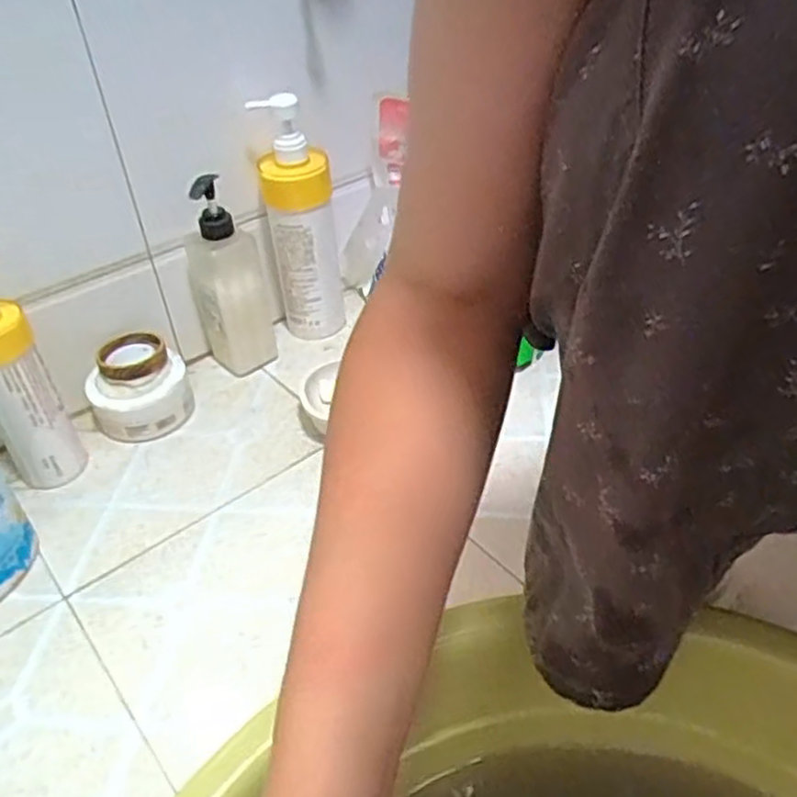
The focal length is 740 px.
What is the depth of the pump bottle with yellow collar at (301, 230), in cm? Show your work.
Edge pixels: (279, 92), (321, 339)
Physical size ≈ 29.1 cm
Size in the image = √((321 - 279)² + (339 - 92)²) = 251 px
Depth = focal length · physical size / size in the image = 740 · 29.1 / 251 = 85.8 cm
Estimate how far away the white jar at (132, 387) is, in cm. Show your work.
Edge pixels: (139, 331), (139, 443)
Physical size ≈ 12.1 cm
Size in the image = 443 - 331 = 112 px
Depth = focal length · physical size / size in the image = 740 · 12.1 / 112 = 79.9 cm
